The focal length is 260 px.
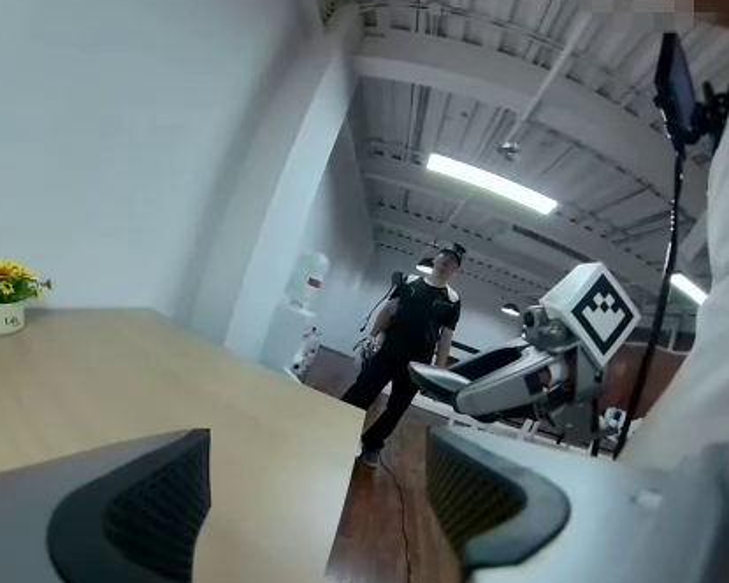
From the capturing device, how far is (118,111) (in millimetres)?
521

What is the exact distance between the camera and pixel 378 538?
113.2 cm

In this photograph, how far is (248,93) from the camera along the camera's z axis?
42.09 inches

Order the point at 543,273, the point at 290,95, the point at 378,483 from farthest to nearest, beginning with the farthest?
the point at 543,273 → the point at 378,483 → the point at 290,95

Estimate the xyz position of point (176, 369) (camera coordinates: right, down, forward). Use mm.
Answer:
(-495, 206, 578)

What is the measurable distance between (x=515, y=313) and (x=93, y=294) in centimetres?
510.4

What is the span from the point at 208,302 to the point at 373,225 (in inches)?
142.53

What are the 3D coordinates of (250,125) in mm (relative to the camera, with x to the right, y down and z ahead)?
(-566, -878, 1181)

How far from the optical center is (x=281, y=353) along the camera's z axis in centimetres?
181.7

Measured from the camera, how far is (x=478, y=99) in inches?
61.03

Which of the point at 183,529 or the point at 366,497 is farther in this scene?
the point at 366,497

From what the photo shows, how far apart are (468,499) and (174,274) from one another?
1.310 metres

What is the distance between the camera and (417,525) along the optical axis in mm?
1321

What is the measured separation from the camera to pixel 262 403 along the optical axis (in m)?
0.627

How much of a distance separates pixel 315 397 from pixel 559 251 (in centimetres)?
427.6

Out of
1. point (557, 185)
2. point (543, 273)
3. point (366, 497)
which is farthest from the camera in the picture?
point (543, 273)

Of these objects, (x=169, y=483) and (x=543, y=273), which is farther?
(x=543, y=273)

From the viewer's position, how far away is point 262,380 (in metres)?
0.757

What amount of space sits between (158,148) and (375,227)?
391.6 cm

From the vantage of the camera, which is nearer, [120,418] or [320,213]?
[120,418]

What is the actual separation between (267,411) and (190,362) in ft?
0.947

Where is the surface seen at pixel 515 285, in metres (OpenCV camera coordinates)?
(2.669, -0.129, 4.466)

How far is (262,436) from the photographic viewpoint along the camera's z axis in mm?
492
